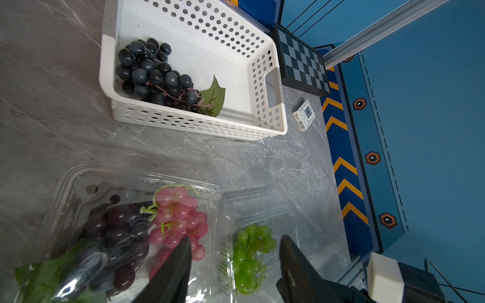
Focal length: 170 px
The flat green leaf at <213, 95> — how much sideways and how much up or down to line up (metres)? No need to be exact.
=> left by 0.04 and up by 0.03
If the gripper moves 0.1 m in the direction it points, is it still short of the flat green leaf at <213, 95>, or not? Reply YES or NO.
=> YES
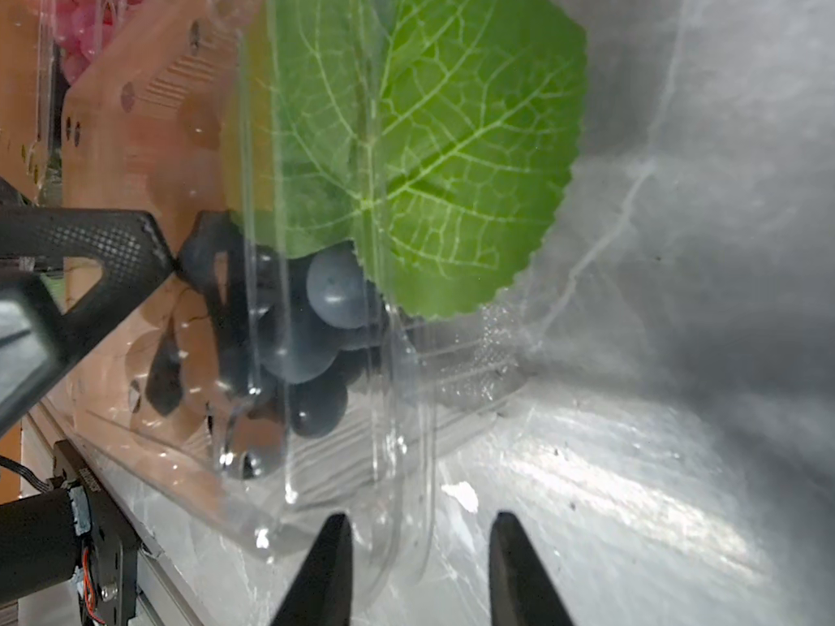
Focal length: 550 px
The green leaf at <420, 94> — how much sideways and how much up or down to line up (metres)? No need to be exact.
=> left by 0.00 and up by 0.07
If the gripper moves 0.01 m in the direction it points, is it still short of the green leaf at <420, 94>, or not? Reply YES or NO.
=> YES
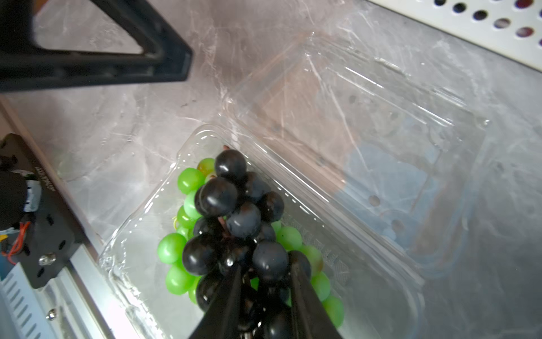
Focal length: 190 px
If the gripper moves 0.074 m in the direction it points, is it still short of the green grapes, or not? Reply YES or NO.
=> NO
